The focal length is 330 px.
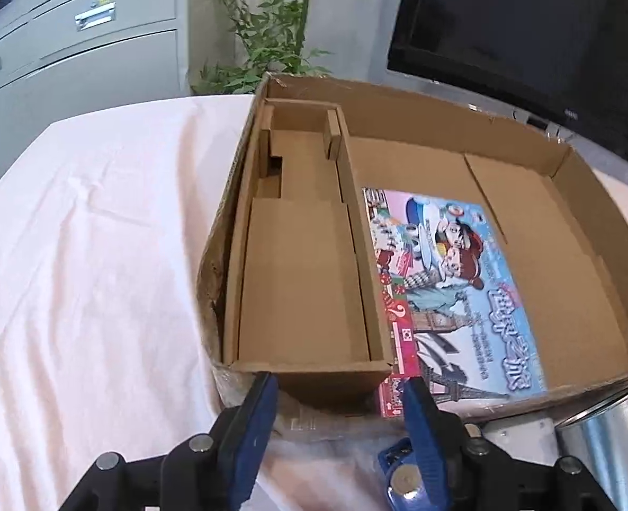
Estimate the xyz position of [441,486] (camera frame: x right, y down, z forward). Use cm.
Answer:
(3.0, 5.5, 5.9)

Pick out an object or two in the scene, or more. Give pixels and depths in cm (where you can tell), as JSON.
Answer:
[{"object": "grey cabinet", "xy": [72, 46]}, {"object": "colourful game box", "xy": [448, 290], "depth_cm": 21.2}, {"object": "dark monitor", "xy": [549, 20]}, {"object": "tablecloth", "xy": [72, 301], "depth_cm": 21.9}, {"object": "cardboard insert", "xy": [305, 269], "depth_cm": 19.6}]

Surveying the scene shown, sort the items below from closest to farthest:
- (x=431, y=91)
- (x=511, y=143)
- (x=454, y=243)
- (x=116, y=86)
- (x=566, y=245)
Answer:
(x=454, y=243) → (x=566, y=245) → (x=511, y=143) → (x=116, y=86) → (x=431, y=91)

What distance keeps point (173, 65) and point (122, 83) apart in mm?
131

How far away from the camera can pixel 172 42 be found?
525mm

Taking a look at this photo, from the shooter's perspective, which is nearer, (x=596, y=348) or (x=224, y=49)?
(x=596, y=348)

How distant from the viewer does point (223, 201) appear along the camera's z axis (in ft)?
0.631

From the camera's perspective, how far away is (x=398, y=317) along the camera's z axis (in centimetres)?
19.5

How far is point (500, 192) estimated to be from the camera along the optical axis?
0.360m

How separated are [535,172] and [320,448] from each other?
486 mm

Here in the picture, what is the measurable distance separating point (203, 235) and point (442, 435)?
0.250 metres

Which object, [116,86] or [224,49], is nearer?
[116,86]

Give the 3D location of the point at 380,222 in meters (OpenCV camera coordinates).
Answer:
(0.050, -0.026, 0.244)

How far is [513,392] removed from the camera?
0.168 metres

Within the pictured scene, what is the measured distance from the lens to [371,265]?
0.188 m

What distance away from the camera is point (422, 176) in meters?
0.356

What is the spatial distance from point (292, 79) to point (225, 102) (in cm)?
16.1

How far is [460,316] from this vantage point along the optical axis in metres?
0.200
